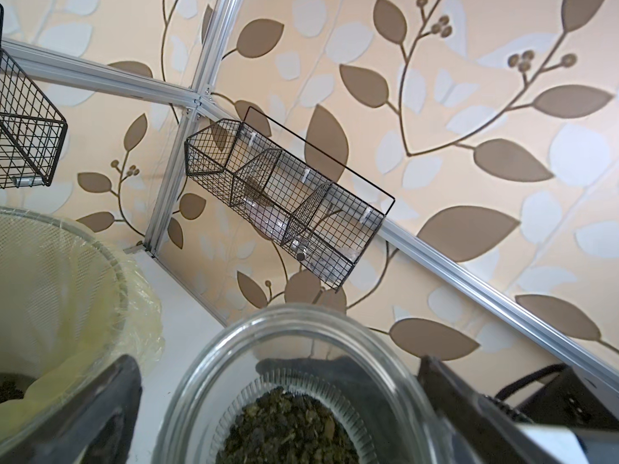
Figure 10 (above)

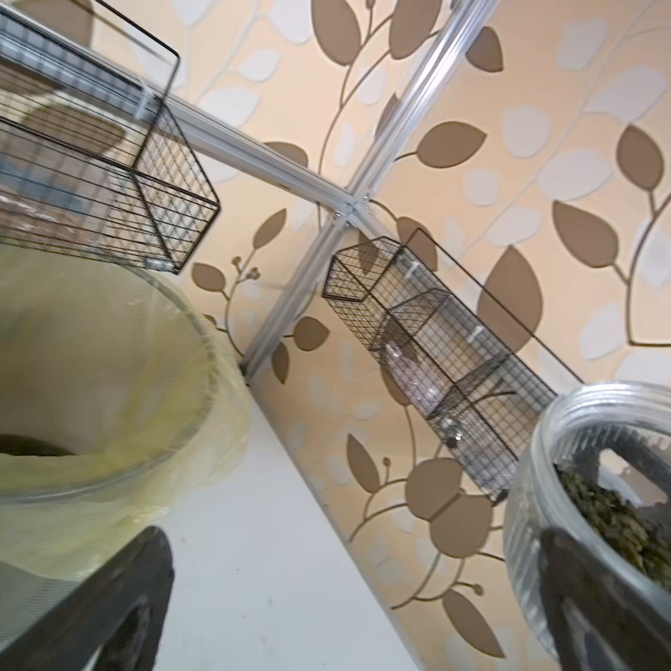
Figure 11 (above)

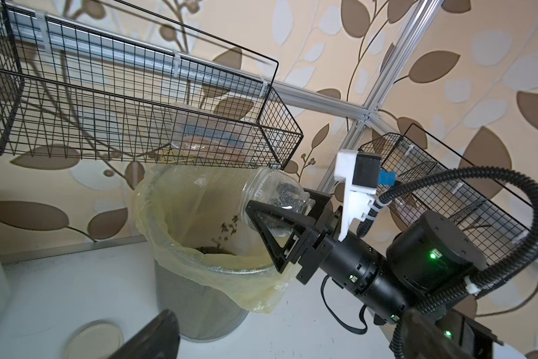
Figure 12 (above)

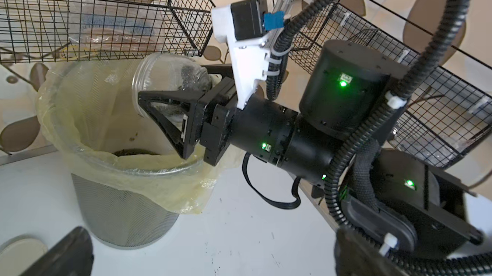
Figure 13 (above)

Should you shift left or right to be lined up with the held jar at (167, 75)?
Left
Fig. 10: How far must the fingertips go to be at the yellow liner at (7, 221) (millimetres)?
396 mm
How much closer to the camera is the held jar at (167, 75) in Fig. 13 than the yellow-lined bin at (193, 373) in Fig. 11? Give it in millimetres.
81 mm
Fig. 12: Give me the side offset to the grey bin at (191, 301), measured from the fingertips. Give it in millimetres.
165 mm left
